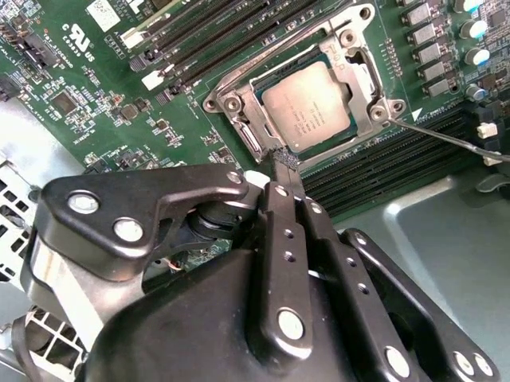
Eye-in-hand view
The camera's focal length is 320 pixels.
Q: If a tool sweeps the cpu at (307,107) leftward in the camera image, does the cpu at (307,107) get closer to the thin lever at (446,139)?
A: no
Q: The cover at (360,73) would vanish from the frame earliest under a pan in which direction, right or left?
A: left
